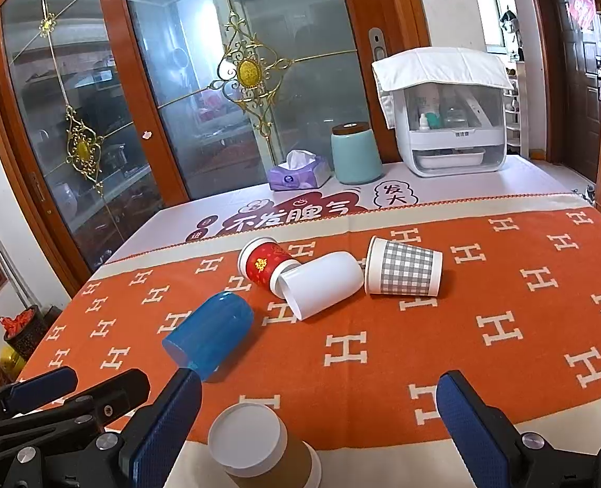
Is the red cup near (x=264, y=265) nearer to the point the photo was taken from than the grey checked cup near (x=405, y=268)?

no

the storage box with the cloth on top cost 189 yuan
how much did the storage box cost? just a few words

189 yuan

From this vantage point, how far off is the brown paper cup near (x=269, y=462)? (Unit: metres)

0.169

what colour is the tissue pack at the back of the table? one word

purple

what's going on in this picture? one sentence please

a gripper is held over a table with an orange patterned cloth, where several different cups are scattered in front of a glass-fronted wooden cabinet.

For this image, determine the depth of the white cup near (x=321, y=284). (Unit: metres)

0.376

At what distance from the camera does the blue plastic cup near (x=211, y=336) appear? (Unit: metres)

0.341

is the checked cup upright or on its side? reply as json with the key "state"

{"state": "on its side"}

